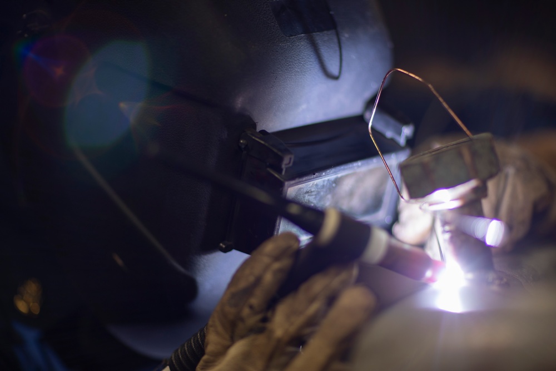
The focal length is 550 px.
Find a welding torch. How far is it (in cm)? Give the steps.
Location: (324, 232)
Edge pixels: (153, 157), (433, 279)
Apparent size = sqrt((433 - 153)^2 + (279 - 157)^2) = 305 px
Real size ≈ 18.9 cm
Depth = focal length * real size / apparent size = 550 * 18.9 / 305 = 34.1 cm
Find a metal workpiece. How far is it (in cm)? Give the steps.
Location: (451, 165)
Edge pixels: (404, 181), (495, 151)
Apparent size = sqrt((495 - 404)^2 + (181 - 151)^2) = 96 px
Real size ≈ 6.9 cm
Depth = focal length * real size / apparent size = 550 * 6.9 / 96 = 39.5 cm
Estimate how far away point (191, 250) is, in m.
0.433
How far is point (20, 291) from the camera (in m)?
0.516
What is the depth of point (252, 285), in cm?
35.5
